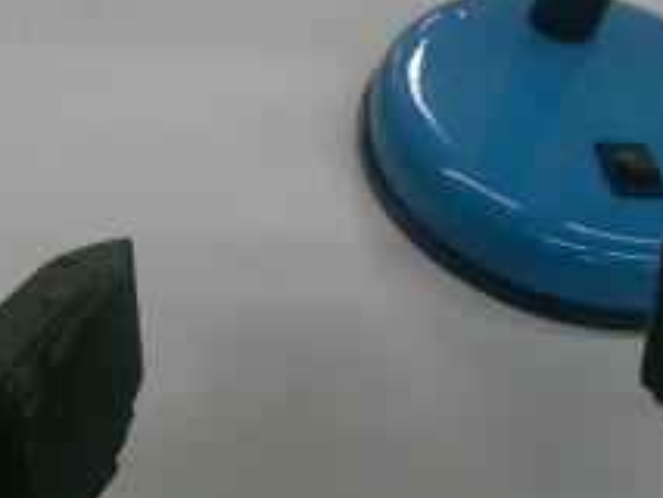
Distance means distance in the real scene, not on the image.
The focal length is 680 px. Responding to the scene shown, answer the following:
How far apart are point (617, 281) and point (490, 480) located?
0.207 feet

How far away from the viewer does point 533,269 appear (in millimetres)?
181

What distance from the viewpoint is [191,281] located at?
183mm

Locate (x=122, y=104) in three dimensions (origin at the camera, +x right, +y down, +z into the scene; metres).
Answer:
(-0.070, -0.049, 0.228)

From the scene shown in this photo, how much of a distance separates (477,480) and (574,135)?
0.105 m

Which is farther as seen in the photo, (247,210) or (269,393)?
(247,210)

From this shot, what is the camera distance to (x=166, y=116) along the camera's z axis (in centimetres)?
22.6

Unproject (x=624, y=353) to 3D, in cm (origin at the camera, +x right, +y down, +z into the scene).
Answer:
(7.8, 2.8, 18.0)

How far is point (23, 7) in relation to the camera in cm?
26.0

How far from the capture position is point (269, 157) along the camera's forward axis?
0.713 feet

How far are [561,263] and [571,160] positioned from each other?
0.034 m

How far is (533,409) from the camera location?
0.167m

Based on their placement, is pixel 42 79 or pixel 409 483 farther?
pixel 42 79

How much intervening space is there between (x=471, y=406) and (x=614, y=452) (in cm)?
3.5

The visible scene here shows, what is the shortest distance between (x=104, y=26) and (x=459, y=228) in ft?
0.526

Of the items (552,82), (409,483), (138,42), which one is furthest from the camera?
(138,42)

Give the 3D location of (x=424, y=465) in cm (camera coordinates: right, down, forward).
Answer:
(2.2, 5.0, 15.5)

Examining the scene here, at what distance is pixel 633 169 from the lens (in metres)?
0.187

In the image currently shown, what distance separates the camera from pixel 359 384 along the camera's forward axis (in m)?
0.167

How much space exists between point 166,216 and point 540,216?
0.105 m

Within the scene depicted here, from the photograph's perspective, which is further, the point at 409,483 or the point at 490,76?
the point at 490,76

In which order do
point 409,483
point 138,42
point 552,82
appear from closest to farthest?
1. point 409,483
2. point 552,82
3. point 138,42

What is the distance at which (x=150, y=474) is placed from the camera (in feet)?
0.485
